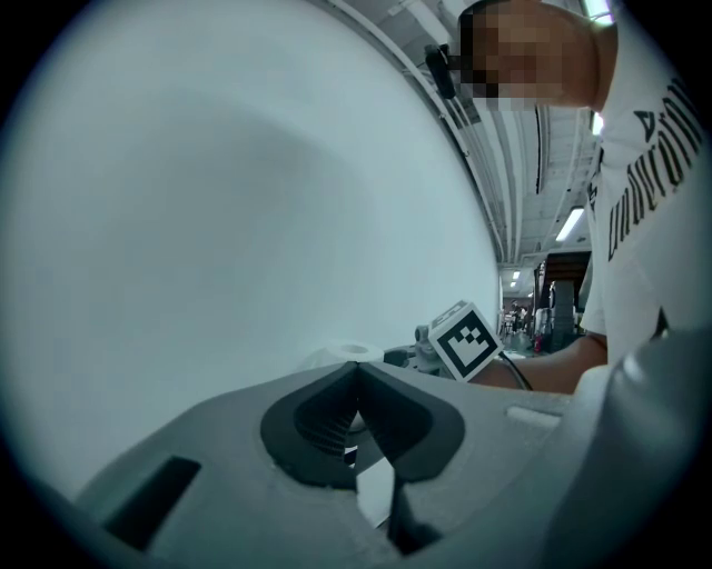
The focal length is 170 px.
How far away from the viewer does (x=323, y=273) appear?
0.26 meters

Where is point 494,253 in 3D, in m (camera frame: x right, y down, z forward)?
(2.429, -0.499, 2.420)

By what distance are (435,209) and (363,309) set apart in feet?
1.76

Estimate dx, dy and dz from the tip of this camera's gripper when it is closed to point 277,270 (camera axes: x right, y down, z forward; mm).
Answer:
(-111, -69, 102)

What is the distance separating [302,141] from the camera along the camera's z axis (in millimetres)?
227

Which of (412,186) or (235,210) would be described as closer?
(235,210)

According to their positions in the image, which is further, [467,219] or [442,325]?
[467,219]

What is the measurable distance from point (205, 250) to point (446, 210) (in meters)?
0.87

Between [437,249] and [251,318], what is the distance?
0.63 metres

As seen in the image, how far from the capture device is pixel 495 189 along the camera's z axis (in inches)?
53.07

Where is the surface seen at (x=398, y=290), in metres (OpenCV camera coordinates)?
(0.110, 0.021, 0.413)

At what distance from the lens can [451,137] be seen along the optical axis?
97.0 cm

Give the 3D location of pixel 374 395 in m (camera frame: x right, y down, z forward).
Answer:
(0.011, 0.064, 0.084)

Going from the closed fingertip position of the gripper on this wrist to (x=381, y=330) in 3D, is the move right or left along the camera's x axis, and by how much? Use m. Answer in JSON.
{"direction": "right", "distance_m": 0.050}

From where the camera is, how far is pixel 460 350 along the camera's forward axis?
0.14 metres

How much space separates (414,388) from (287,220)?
239mm

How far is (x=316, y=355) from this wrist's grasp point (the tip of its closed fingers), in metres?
0.17

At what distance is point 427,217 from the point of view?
0.55 m

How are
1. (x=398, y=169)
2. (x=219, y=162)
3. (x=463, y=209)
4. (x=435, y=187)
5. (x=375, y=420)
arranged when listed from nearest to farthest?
(x=375, y=420) → (x=219, y=162) → (x=398, y=169) → (x=435, y=187) → (x=463, y=209)

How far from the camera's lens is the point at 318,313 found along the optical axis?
257 millimetres

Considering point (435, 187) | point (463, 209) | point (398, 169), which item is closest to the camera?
point (398, 169)

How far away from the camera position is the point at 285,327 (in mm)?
219

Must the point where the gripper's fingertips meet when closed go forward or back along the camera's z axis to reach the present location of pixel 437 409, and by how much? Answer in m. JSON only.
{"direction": "back", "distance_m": 0.060}

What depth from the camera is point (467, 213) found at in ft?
3.41

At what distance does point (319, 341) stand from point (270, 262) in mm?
142

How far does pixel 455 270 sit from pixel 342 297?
70.4cm

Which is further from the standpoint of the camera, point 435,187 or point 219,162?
point 435,187
